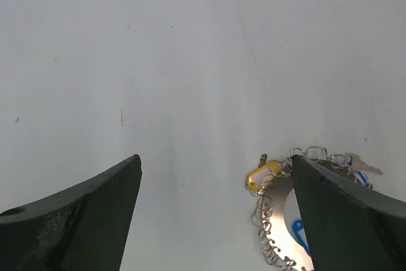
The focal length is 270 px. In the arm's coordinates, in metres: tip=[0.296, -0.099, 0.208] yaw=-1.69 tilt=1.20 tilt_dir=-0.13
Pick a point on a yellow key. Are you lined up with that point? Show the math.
Yellow key: at (264, 174)
Where the gripper would land, going straight down: (212, 194)
Gap right in the image ≈ 0.067 m
Gap up in the image ≈ 0.024 m
Image right, in the arm's axes = (cos(yaw), sin(yaw)) = (cos(-1.69), sin(-1.69)) = (-0.119, -0.993)
Image up, in the arm's axes = (-sin(yaw), cos(yaw)) = (0.993, -0.119)
Move = gap right * image right + gap up * image up = 0.067 * (-0.119, -0.993) + 0.024 * (0.993, -0.119) = (0.016, -0.069) m
New position = tip + move = (0.296, -0.099) + (0.016, -0.069) = (0.312, -0.168) m
Distance to move = sqrt(0.016^2 + (-0.069)^2) = 0.071 m
Lined up (within 0.02 m)? 0.071 >= 0.02, so no
